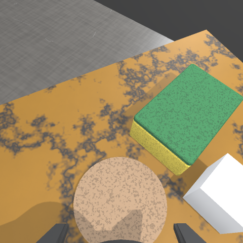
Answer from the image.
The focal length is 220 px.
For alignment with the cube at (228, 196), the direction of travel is right.
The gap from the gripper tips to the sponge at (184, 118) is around 12 centimetres.
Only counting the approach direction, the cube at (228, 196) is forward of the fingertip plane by 3 centimetres.
